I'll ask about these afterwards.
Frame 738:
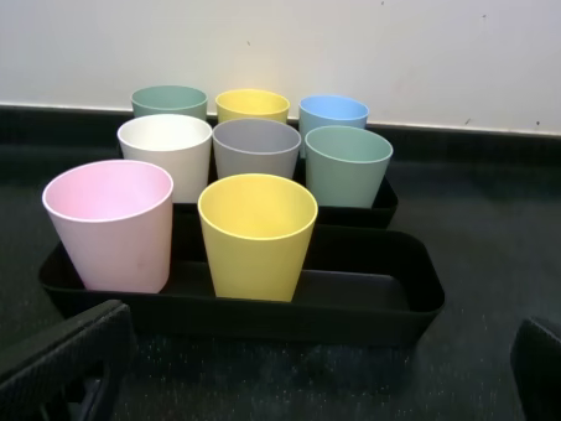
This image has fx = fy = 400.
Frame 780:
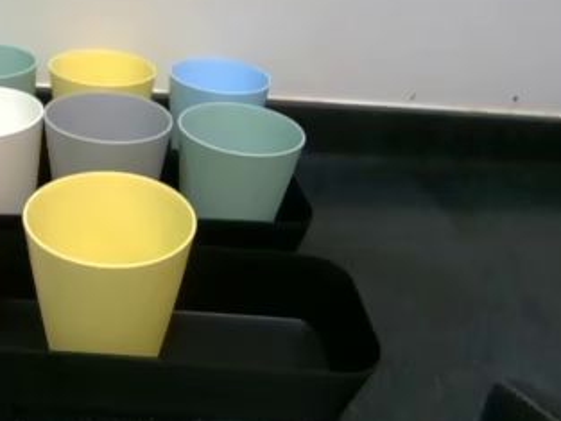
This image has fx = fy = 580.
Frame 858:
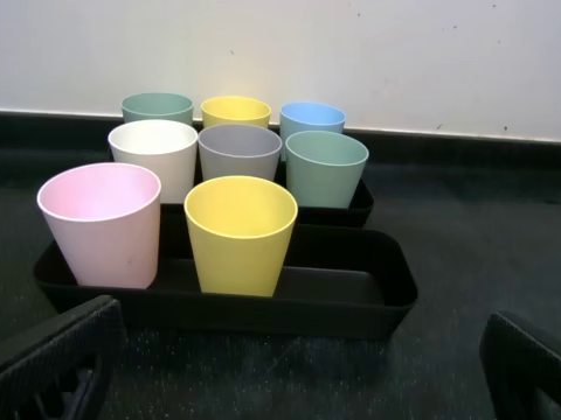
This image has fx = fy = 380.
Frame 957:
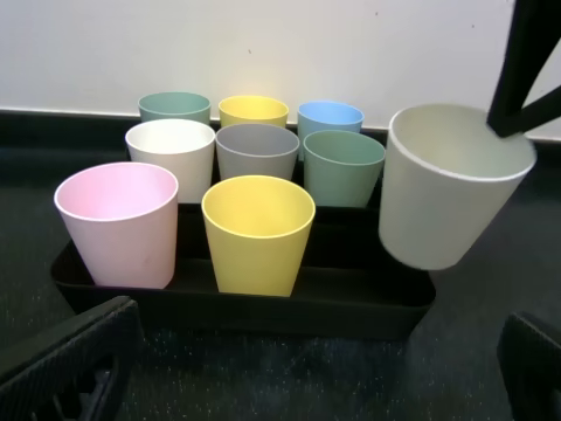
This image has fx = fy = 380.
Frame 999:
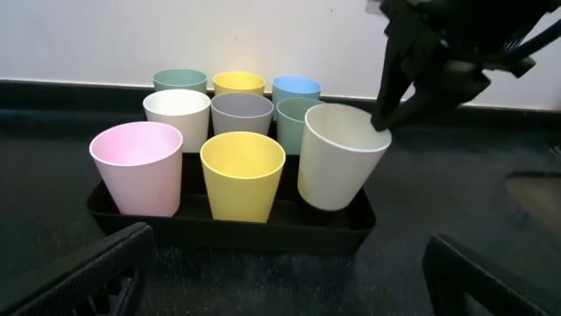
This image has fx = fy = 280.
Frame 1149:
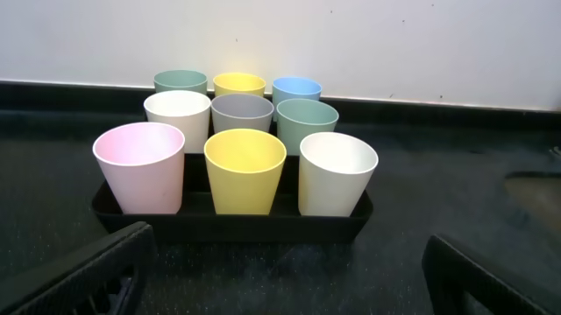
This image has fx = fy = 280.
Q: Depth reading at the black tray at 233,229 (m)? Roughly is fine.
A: 0.27
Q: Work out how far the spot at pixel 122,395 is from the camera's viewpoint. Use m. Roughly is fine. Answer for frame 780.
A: 0.27
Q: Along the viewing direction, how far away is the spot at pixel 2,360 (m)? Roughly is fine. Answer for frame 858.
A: 0.06
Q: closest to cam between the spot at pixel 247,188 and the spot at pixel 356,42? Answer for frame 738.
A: spot at pixel 247,188
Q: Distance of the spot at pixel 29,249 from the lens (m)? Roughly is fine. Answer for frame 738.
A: 0.35
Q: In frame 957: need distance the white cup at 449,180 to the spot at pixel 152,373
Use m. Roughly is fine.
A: 0.22
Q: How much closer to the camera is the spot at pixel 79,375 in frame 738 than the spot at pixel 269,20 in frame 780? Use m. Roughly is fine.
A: 0.46
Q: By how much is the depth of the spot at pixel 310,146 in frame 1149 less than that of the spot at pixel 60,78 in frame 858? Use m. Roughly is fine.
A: 0.17
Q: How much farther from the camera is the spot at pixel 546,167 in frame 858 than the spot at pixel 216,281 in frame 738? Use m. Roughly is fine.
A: 0.33
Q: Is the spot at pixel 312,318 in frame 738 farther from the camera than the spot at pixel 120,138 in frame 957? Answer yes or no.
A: no
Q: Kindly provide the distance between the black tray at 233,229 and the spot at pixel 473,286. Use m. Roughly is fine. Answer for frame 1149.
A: 0.22
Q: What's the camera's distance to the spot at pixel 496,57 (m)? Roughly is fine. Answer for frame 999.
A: 0.17
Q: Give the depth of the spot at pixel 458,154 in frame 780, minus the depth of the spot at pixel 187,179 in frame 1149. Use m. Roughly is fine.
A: 0.30
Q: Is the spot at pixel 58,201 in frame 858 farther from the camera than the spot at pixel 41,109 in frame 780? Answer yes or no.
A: no
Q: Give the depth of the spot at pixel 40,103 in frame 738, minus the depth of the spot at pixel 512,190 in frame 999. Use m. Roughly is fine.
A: 0.09
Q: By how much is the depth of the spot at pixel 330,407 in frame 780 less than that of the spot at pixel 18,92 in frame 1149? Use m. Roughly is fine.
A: 0.18
